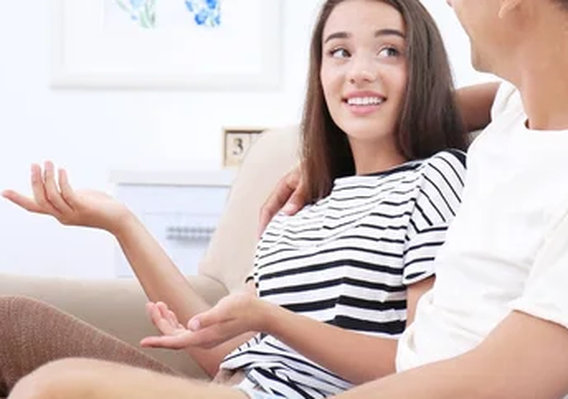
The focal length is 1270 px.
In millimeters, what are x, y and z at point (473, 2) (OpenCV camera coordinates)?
(232, -242, 1540)

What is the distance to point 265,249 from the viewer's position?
2.02m

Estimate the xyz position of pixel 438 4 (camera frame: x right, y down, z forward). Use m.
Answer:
(0.45, -0.57, 3.66)

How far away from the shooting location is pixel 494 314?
1.43 m

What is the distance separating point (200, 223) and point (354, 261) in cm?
139

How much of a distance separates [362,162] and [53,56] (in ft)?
6.84

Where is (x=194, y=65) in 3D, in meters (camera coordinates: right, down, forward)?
(-0.27, -0.41, 3.84)

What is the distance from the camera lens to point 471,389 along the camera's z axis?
4.20 ft

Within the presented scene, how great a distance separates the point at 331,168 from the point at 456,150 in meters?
0.25

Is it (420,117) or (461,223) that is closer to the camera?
(461,223)

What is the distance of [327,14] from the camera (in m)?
2.12

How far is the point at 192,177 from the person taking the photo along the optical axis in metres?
3.20

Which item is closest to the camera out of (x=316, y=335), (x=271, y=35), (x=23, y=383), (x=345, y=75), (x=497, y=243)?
(x=23, y=383)

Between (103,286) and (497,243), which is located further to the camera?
(103,286)

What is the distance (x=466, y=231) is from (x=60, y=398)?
0.57 meters

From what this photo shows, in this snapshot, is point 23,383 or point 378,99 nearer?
point 23,383

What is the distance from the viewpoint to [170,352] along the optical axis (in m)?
2.18

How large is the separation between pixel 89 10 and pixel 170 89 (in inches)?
14.1

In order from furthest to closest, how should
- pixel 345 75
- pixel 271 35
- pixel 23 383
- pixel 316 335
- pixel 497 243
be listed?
pixel 271 35
pixel 345 75
pixel 316 335
pixel 497 243
pixel 23 383

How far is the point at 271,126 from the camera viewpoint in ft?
12.4

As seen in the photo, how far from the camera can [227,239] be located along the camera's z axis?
234 centimetres

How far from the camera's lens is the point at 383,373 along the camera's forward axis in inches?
68.2

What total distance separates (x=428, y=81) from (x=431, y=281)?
0.38 metres
